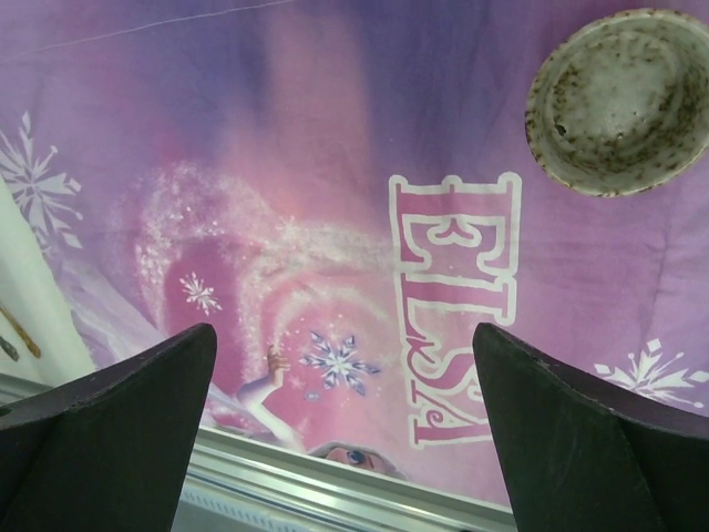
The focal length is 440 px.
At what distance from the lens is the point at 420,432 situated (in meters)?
0.353

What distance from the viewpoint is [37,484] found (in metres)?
0.064

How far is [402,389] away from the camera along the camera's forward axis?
1.110 feet

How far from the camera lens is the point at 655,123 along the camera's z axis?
0.649ft

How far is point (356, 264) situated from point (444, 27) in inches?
5.88

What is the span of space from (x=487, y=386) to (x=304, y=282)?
20.1 centimetres

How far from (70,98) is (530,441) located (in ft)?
1.245

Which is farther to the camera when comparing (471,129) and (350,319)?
(350,319)

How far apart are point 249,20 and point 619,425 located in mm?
266

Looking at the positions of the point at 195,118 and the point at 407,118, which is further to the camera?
the point at 195,118

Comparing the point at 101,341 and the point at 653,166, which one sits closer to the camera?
the point at 653,166

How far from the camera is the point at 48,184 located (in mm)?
379

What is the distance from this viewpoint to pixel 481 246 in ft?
0.843

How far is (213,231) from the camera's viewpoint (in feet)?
1.095

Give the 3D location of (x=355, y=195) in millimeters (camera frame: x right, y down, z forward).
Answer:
(0, -47, 274)

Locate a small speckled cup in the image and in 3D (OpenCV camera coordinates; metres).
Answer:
[620,100], at (0.123, -0.078, 0.198)

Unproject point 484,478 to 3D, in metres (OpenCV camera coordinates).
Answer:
(0.106, 0.169, 0.350)

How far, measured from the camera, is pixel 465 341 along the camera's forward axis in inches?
11.42
